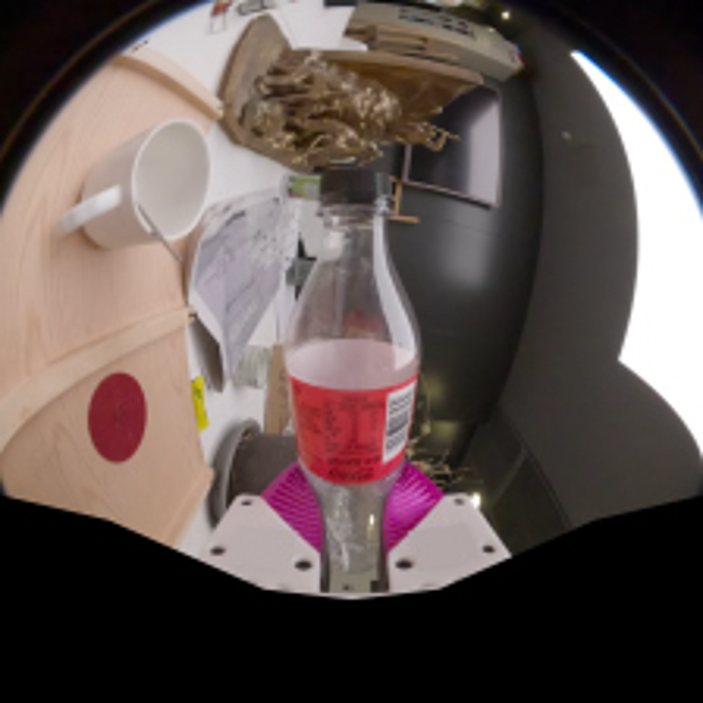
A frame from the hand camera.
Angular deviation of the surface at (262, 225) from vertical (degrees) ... 90°
